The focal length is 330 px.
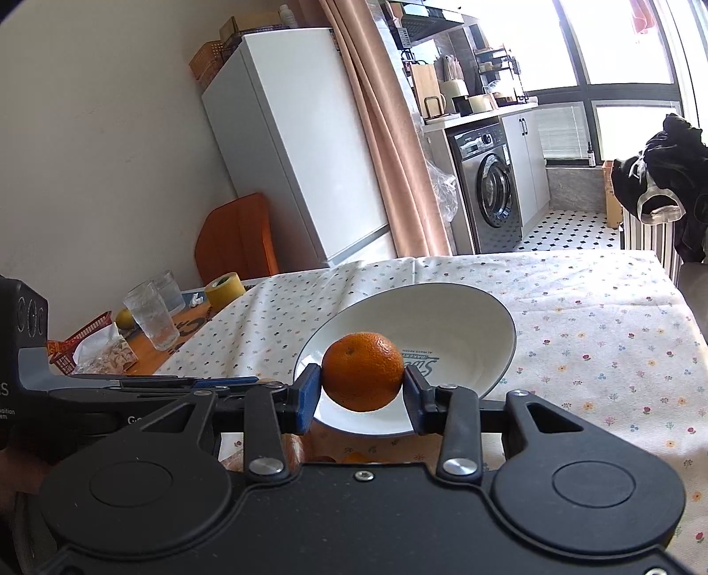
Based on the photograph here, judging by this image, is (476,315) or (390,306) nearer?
(476,315)

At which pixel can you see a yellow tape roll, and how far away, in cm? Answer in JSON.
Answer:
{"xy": [225, 289], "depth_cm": 61.0}

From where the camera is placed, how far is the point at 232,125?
1121 mm

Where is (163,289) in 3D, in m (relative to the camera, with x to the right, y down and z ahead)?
(-0.478, -0.005, 0.686)

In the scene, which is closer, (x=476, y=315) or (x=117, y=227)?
(x=476, y=315)

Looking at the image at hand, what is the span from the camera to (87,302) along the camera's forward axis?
101.4cm

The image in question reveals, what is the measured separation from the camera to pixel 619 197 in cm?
80.3

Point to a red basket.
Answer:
(84, 336)

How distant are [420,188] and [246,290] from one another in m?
0.88

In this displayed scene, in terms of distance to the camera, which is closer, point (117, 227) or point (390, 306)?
point (390, 306)

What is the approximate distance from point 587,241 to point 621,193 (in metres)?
1.17

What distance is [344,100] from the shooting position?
1.08 metres

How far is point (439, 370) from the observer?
0.29m

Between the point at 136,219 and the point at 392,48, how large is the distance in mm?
1289

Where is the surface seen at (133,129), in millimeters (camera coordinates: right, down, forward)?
(-992, -702, 1039)

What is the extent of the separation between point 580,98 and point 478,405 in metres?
2.79

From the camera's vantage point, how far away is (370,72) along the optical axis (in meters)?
1.07

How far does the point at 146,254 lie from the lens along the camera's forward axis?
1182 millimetres

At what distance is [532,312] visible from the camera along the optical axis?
0.32 m
